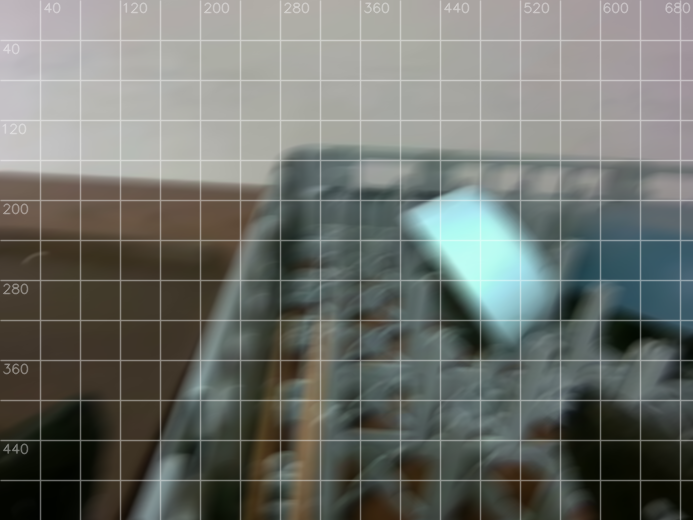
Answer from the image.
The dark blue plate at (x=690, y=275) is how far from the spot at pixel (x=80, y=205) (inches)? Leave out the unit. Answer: 23
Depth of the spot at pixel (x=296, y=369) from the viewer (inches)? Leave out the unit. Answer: 13
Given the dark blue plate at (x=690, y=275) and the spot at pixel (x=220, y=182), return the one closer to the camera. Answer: dark blue plate at (x=690, y=275)
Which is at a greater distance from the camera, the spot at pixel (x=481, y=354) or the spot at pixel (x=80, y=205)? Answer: spot at pixel (x=80, y=205)
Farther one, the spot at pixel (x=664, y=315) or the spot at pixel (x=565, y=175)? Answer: spot at pixel (x=565, y=175)
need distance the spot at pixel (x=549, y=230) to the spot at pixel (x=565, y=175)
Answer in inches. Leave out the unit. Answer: 3
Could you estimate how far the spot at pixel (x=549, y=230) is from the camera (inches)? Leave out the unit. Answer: 18
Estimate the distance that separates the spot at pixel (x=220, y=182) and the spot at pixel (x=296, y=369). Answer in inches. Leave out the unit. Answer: 14
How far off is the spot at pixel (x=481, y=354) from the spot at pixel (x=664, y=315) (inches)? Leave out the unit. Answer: 5
